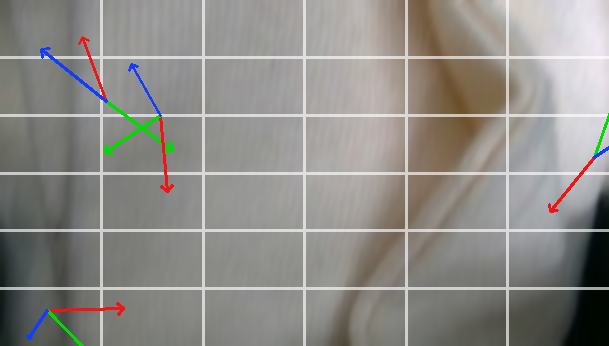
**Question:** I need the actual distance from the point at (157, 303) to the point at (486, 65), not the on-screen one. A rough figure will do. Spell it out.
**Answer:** Five centimetres

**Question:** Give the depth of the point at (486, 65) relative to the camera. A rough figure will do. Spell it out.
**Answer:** Nine centimetres

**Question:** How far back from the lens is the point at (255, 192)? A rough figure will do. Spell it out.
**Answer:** Eight centimetres

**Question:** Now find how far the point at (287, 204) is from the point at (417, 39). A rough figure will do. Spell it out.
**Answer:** Three centimetres

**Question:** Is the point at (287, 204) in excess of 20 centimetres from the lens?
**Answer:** No

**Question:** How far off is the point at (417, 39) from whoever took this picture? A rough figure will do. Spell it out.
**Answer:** Nine centimetres

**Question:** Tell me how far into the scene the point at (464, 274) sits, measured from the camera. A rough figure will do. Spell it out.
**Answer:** Eight centimetres

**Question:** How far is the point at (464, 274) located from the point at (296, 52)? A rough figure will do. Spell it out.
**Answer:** Three centimetres

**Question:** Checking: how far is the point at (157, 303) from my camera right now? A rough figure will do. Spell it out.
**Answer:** Eight centimetres

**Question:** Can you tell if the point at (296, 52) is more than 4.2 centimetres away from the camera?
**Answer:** Yes

